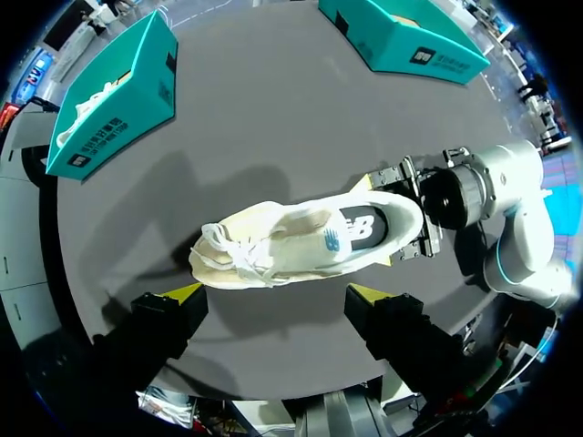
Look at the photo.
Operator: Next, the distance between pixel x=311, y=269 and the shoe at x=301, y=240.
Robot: 31 millimetres
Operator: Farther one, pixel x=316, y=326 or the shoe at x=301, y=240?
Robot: pixel x=316, y=326
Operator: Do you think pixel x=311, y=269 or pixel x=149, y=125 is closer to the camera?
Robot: pixel x=311, y=269
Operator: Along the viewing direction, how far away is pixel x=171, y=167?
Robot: 285 millimetres
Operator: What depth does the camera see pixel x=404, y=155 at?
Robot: 269 millimetres
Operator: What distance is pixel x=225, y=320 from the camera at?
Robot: 277 millimetres
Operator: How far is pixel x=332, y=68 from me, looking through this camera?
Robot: 275 millimetres
